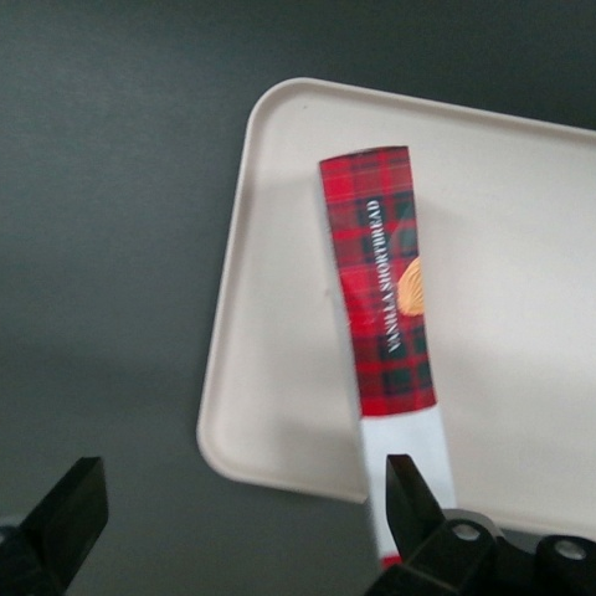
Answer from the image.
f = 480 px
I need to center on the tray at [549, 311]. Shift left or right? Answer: Right!
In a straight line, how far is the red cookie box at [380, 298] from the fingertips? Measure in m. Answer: 0.133 m.
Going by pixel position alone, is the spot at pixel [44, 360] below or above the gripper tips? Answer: In the shot, the spot at pixel [44, 360] is above the gripper tips.
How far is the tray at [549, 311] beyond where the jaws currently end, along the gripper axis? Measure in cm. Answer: Around 15.8 cm forward.
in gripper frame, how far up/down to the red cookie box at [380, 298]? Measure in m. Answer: Go 0.038 m up.
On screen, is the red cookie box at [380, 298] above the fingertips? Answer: Yes.
